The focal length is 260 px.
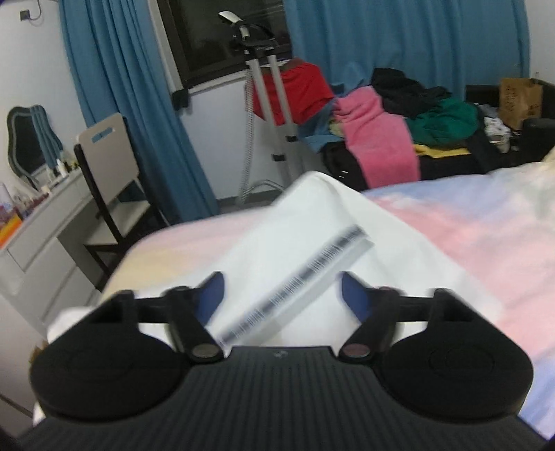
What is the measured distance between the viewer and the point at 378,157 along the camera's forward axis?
0.91 meters

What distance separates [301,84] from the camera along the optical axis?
1024 mm

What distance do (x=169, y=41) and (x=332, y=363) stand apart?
6.191 feet

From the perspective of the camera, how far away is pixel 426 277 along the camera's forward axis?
11.25 inches

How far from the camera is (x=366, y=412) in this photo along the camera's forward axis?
0.04 meters

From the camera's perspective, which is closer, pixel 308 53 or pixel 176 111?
pixel 308 53

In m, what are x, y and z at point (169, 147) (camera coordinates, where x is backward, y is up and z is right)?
(-1.543, 0.479, -0.747)

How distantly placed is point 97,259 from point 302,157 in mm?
1275

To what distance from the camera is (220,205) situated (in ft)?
6.18

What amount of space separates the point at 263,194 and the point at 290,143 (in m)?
0.68

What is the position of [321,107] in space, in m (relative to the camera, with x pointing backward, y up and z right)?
(-1.060, 0.500, 0.166)

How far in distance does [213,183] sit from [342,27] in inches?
51.94

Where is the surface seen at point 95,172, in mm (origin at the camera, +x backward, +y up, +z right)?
(-908, 210, -826)

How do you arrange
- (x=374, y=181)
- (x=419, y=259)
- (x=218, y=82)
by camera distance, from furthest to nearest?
(x=218, y=82) → (x=374, y=181) → (x=419, y=259)

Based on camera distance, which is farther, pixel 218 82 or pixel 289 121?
pixel 218 82

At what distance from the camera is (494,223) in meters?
0.33

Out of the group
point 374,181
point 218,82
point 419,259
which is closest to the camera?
point 419,259

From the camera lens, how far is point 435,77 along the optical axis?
1153mm

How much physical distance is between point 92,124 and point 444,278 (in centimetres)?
210.6

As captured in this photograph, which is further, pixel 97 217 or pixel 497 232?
pixel 97 217

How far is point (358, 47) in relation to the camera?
1.15 meters

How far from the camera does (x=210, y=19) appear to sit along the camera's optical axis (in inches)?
47.52

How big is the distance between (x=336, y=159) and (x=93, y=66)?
174.5cm
